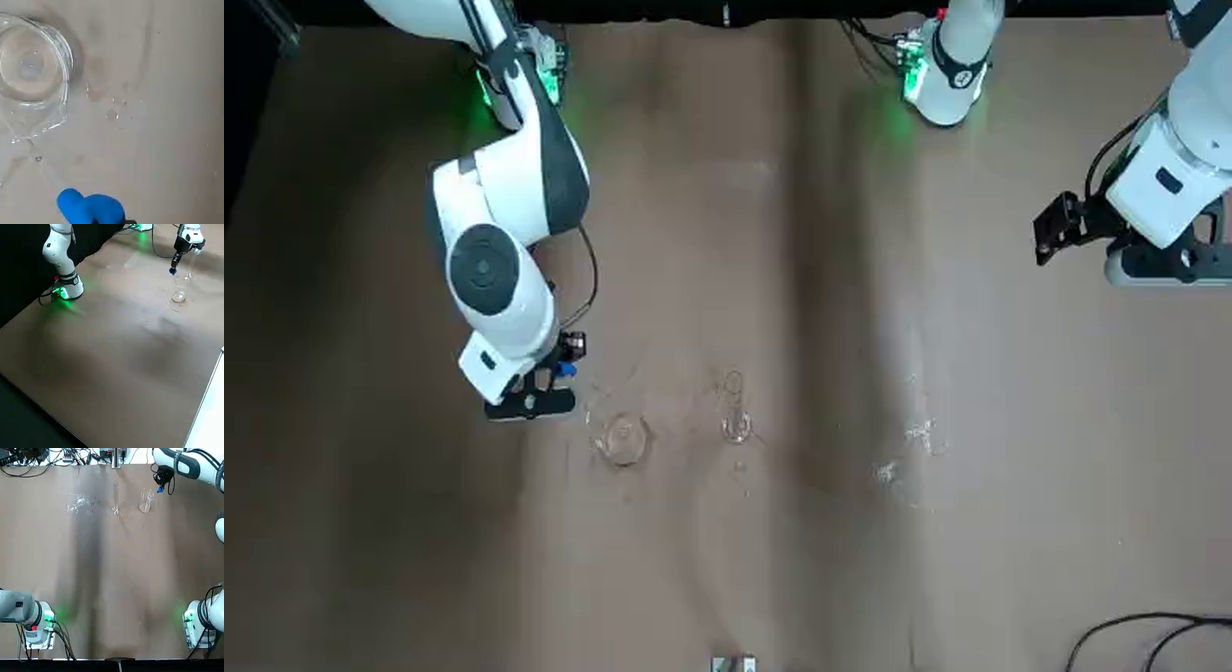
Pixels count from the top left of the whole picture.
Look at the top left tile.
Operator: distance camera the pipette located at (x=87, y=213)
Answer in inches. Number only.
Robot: 6.1
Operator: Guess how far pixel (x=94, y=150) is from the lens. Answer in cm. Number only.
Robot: 38.6
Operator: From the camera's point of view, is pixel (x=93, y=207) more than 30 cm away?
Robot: no
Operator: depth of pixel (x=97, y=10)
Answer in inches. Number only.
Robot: 13.8
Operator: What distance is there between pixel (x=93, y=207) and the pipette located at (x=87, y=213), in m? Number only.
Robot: 0.004
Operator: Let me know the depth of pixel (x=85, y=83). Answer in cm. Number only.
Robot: 36.7
